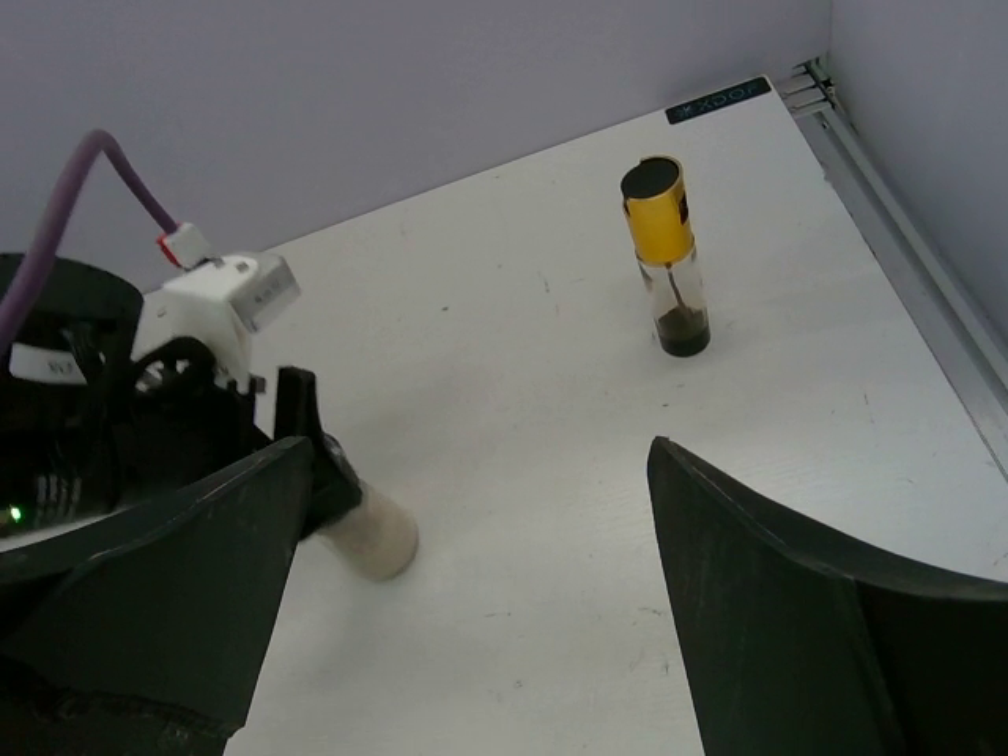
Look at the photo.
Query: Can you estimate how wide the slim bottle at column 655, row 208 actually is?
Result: Maybe 4.0 cm.
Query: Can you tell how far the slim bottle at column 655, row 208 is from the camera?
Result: I'd say 39.2 cm.
